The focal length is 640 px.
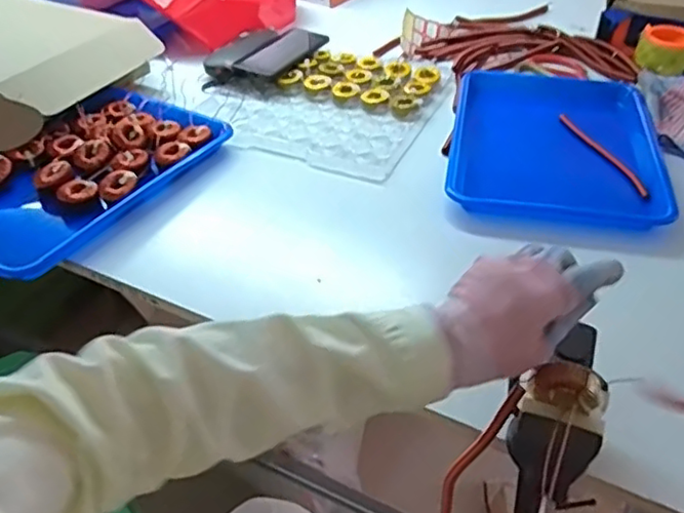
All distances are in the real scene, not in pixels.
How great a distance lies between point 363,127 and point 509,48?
0.33m

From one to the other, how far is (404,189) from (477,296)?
361mm

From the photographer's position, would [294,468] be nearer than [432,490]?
Yes

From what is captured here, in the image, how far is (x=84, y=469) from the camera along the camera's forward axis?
31.8 cm

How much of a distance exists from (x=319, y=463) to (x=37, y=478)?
0.84m

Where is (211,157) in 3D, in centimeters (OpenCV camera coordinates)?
(-16.2, -12.4, 80.2)

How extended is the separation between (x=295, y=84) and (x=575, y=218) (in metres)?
0.44

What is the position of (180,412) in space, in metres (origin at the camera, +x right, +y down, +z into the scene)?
(-0.085, 0.083, 0.348)

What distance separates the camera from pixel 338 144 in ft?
2.70

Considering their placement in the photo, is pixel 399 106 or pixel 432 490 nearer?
pixel 399 106

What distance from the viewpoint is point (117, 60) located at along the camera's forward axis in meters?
0.89

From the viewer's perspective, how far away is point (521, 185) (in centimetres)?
75.7

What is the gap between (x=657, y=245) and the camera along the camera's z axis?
0.68 meters

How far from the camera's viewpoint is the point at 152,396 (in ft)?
1.12

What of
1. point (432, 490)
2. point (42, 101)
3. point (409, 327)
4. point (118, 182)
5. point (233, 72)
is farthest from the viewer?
point (432, 490)

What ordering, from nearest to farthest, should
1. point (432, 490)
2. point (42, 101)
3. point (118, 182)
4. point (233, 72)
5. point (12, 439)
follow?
point (12, 439) < point (118, 182) < point (42, 101) < point (233, 72) < point (432, 490)

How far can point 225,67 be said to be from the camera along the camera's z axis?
3.154ft

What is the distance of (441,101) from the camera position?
0.91m

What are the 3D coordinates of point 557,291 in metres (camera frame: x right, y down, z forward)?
(0.135, 0.022, 0.401)

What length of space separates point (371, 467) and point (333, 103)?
0.77 meters

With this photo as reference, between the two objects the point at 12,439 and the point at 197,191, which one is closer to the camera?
the point at 12,439

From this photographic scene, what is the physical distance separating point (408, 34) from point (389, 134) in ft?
0.95

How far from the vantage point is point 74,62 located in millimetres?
870
